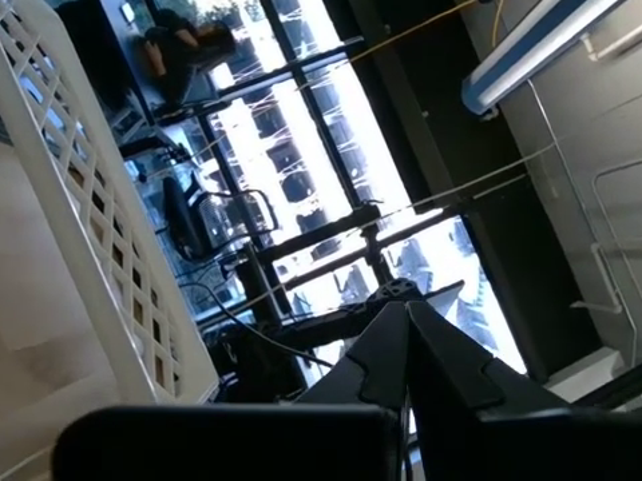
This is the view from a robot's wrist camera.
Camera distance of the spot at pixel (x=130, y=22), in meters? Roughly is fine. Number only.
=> 2.43
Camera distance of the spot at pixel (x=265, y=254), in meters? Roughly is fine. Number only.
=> 1.33
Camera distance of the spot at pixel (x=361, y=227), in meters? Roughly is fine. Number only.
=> 1.32
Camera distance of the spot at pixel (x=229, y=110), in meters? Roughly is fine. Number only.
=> 3.64
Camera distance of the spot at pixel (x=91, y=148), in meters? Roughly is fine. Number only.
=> 0.35
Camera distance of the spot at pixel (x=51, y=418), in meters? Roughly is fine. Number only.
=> 0.41
